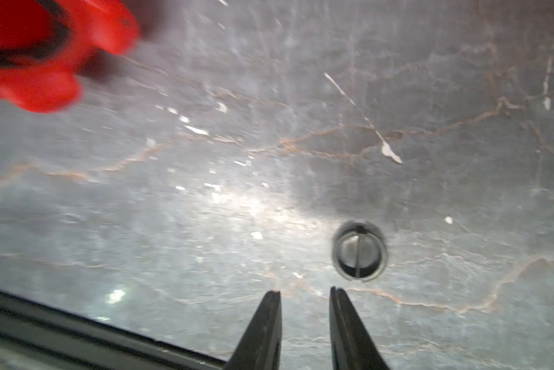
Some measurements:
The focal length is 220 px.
Distance between end-effector fingertips and the small round plug at (358,250)? Give it in centimetres. Roughly is fine.
7 cm.
